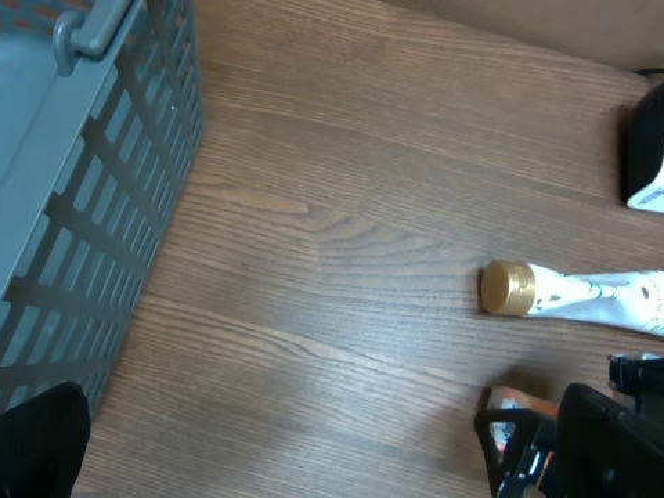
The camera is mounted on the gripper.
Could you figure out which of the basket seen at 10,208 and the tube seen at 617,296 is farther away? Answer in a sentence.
Out of the basket seen at 10,208 and the tube seen at 617,296, the one further from the camera is the tube.
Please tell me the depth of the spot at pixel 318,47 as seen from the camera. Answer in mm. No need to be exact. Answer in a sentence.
The camera is separated from the spot at pixel 318,47 by 478 mm.
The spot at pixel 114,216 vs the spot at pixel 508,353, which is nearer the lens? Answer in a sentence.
Between the spot at pixel 114,216 and the spot at pixel 508,353, the one closer to the camera is the spot at pixel 114,216.
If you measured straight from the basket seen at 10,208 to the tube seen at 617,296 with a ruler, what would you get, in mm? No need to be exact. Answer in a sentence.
As the crow flies, the basket seen at 10,208 to the tube seen at 617,296 is 437 mm.
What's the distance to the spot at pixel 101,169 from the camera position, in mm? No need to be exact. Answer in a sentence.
The camera is separated from the spot at pixel 101,169 by 207 mm.
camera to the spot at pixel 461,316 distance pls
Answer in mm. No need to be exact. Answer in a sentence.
From where the picture was taken, the spot at pixel 461,316 is about 426 mm away.
